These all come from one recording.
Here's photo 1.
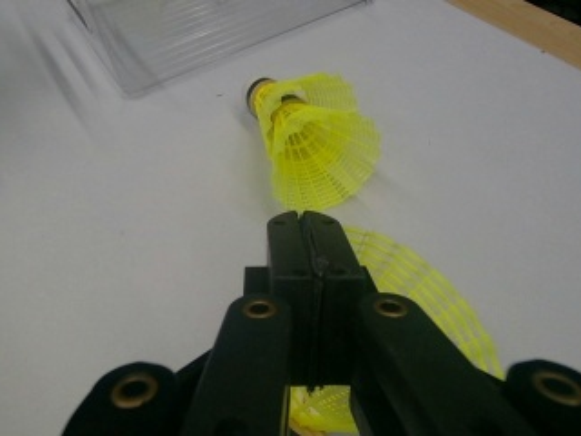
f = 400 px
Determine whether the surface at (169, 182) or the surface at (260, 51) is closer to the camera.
surface at (169, 182)

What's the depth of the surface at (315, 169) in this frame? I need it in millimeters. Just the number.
251

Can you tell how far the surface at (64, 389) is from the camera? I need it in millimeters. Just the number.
178

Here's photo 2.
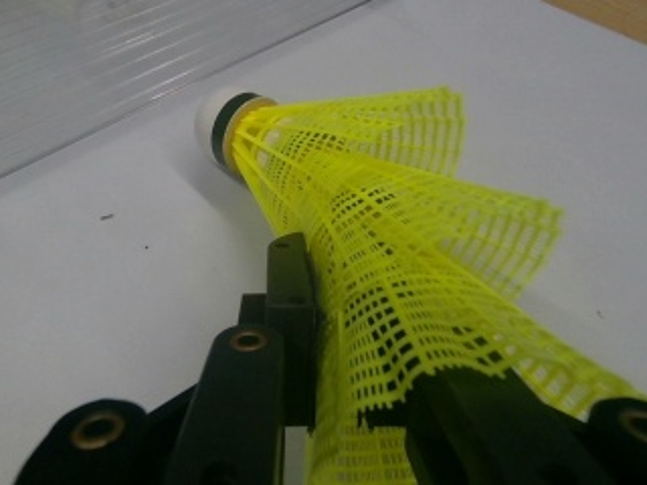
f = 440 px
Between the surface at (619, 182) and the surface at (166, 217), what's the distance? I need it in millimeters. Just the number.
163

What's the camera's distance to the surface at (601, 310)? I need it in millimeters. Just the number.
139

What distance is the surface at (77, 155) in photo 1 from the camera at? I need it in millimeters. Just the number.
261

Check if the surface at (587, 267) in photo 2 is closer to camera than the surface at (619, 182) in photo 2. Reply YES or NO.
YES

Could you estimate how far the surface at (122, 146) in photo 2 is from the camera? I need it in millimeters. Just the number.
159

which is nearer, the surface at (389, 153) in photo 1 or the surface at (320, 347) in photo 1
surface at (320, 347) in photo 1

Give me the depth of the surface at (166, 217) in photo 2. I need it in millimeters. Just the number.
143

